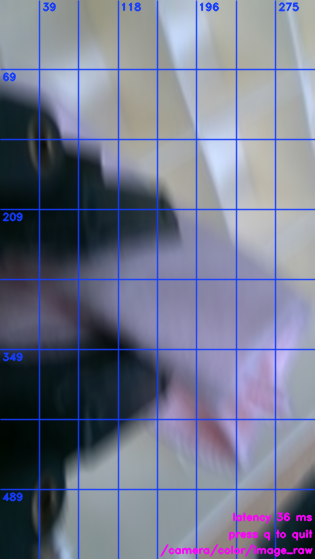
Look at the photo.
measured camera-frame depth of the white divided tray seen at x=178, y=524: 22.2 centimeters
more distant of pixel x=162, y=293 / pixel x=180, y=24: pixel x=180, y=24
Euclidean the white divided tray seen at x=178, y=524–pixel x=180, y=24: 20.8 centimeters
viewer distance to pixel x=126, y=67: 21.5 centimeters
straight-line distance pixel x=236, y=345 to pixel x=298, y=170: 18.1 centimeters
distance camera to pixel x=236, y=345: 8.9 centimeters
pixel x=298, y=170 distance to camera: 25.1 centimeters
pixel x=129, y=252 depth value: 9.6 centimeters
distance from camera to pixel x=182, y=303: 9.3 centimeters
